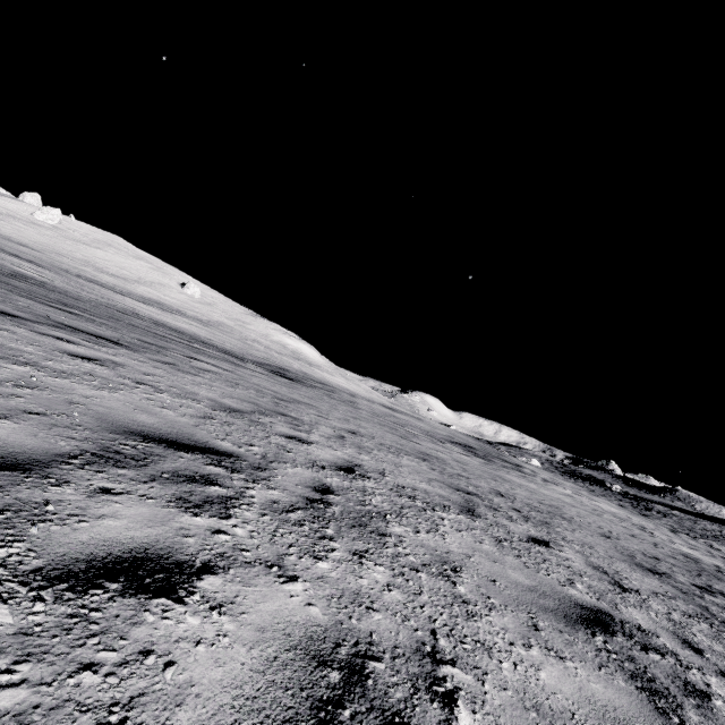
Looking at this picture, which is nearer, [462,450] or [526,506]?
[526,506]

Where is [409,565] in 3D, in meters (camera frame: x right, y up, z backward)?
(0.37, -1.61, -2.86)

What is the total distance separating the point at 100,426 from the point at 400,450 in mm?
7668

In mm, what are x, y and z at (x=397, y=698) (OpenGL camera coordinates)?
(146, -1416, -1528)

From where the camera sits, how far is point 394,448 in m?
9.73

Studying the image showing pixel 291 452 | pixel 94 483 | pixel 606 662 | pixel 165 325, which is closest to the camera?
pixel 94 483

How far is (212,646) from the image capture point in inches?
55.4

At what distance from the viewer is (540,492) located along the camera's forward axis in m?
15.4

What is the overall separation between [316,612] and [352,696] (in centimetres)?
46

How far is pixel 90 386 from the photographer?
13.1 ft

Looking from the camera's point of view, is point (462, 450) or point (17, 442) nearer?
point (17, 442)

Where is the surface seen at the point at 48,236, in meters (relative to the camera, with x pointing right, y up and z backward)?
(-46.91, 18.85, -54.09)

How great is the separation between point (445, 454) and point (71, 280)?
91.7 ft

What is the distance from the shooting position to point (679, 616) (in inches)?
186

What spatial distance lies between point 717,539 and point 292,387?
5864cm

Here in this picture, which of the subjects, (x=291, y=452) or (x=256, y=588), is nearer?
(x=256, y=588)

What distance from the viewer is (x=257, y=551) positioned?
2184mm

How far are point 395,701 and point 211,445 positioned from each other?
9.35 ft

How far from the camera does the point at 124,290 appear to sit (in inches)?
1649

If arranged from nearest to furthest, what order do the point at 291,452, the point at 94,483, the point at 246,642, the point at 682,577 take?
the point at 246,642, the point at 94,483, the point at 291,452, the point at 682,577

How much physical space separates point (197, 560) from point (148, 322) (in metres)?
20.1

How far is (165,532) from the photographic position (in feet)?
6.52

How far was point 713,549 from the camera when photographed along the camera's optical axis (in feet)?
100
